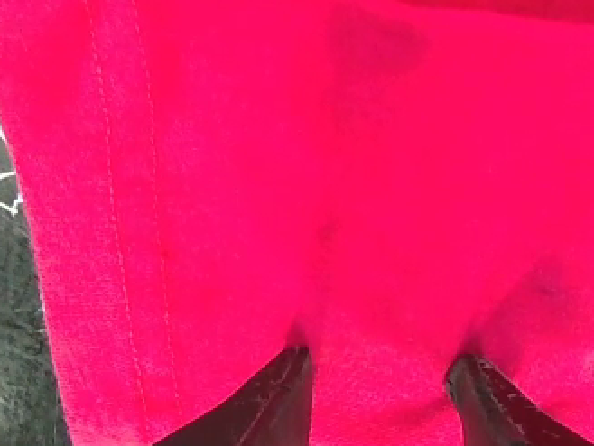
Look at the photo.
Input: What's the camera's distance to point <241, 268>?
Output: 13.9 centimetres or so.
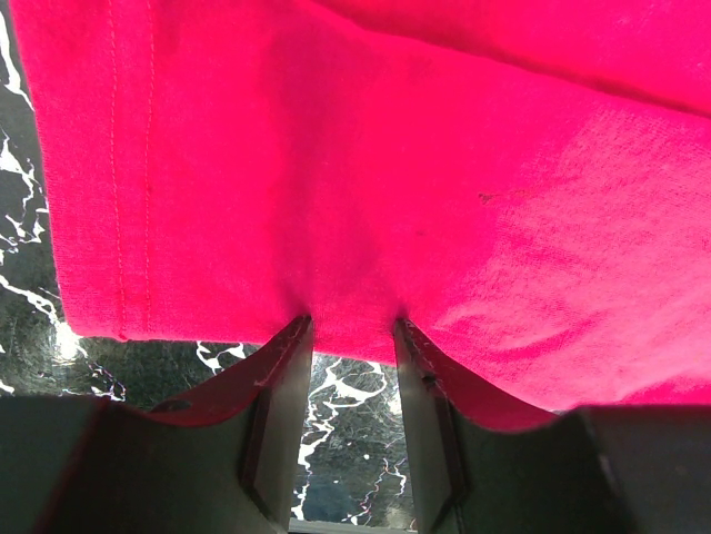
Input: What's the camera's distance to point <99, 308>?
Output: 13.8 centimetres or so.
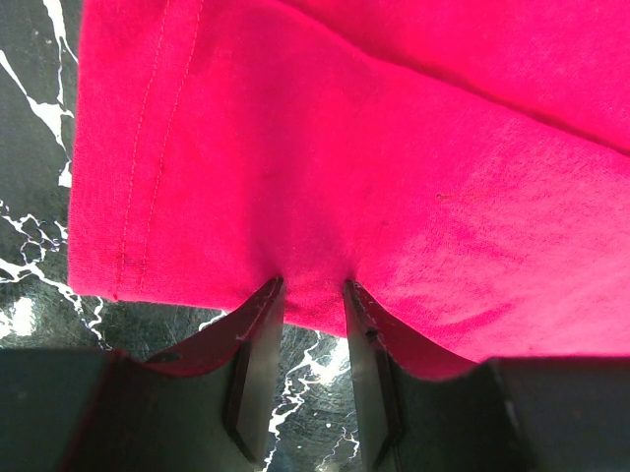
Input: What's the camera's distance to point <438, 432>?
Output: 4.4 centimetres or so.
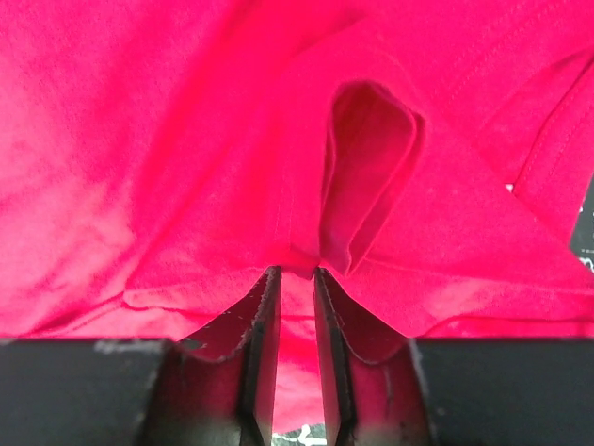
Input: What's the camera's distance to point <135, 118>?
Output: 14.2 centimetres or so.
